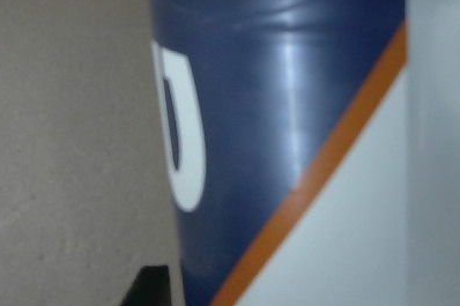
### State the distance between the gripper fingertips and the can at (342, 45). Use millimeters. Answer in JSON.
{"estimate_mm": 91}

